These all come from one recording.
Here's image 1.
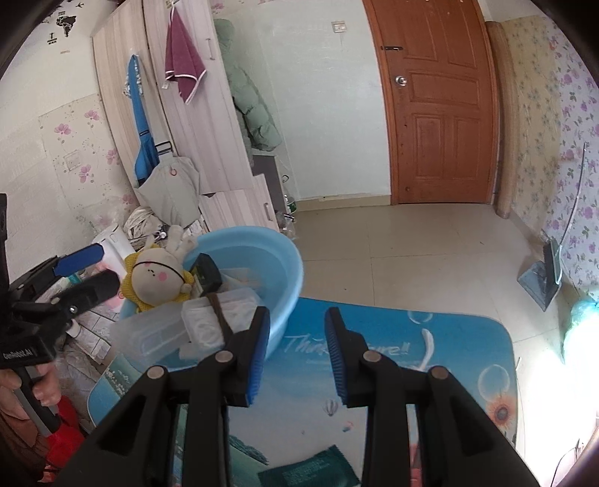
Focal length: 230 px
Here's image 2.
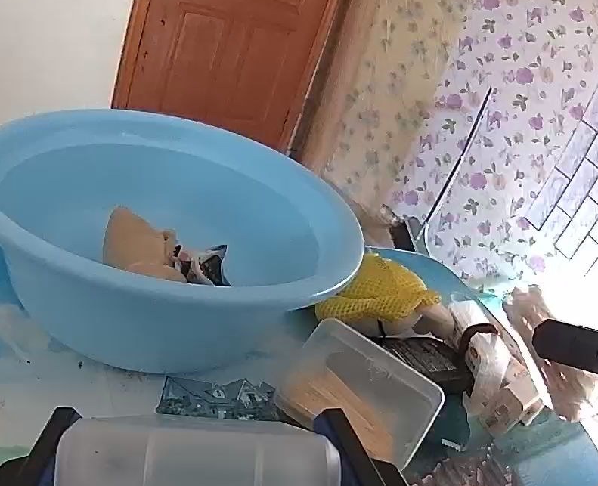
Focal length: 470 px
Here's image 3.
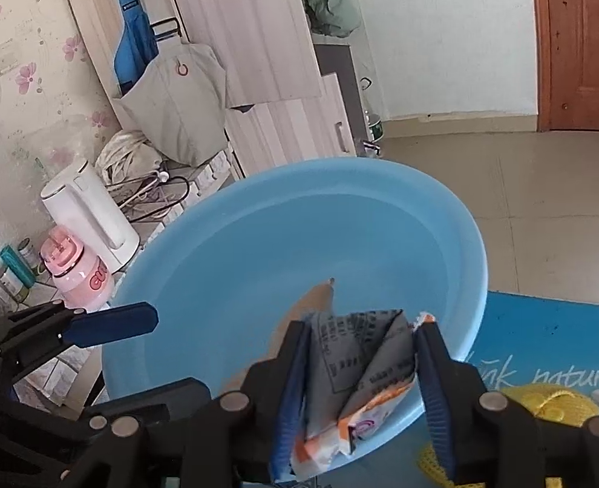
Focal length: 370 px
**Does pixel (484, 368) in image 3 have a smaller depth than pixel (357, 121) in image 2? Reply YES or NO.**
YES

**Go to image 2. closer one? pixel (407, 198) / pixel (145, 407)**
Pixel (145, 407)

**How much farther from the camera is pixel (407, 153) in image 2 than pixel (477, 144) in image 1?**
71.4cm

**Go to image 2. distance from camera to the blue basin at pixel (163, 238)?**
Around 29.7cm

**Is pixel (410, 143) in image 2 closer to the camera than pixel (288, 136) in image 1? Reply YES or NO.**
NO

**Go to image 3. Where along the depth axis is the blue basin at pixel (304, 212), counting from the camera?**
Around 31.5cm

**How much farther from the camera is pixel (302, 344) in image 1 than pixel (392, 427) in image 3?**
13.7cm

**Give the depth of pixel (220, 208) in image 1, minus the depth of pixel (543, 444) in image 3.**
94.6cm

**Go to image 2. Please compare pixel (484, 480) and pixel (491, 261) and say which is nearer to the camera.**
Pixel (484, 480)

